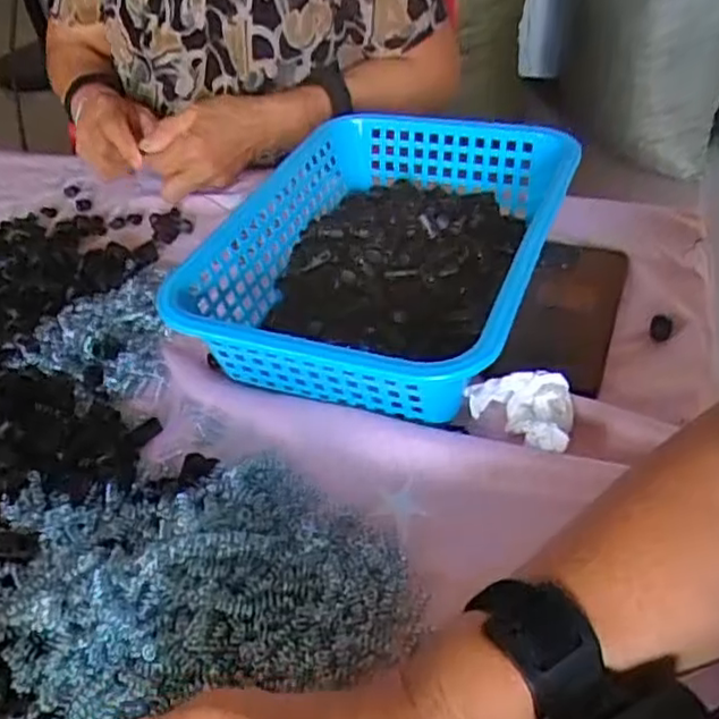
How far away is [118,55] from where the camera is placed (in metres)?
0.771

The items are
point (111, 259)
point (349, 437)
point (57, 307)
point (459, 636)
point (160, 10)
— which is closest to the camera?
point (459, 636)

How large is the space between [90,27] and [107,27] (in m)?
0.033

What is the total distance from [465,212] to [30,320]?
0.338m

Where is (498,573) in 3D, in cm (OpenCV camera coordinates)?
(7.4, 11.4, 38.2)

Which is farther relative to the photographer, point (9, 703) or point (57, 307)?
point (57, 307)

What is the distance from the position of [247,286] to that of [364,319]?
8.9 cm

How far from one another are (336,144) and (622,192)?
109.3 cm

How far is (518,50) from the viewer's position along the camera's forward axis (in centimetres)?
172.9

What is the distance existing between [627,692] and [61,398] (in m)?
0.377

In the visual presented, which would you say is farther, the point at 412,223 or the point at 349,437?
the point at 412,223

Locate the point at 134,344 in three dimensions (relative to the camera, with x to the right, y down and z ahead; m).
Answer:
(-0.166, -0.011, 0.528)

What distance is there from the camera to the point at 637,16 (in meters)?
1.349

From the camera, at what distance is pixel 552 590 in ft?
0.980

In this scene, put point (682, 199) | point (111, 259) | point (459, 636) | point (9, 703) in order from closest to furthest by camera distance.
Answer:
point (459, 636)
point (9, 703)
point (111, 259)
point (682, 199)

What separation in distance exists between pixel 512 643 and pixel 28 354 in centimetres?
37.1

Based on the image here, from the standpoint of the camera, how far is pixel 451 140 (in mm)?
604

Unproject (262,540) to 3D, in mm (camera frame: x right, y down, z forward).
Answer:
(-51, 94, 373)

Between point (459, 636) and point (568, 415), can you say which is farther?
point (568, 415)

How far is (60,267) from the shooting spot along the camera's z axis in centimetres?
58.7

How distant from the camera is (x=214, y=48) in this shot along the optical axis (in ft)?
2.331

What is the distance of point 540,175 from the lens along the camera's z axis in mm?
570

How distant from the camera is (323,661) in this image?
33.9 cm
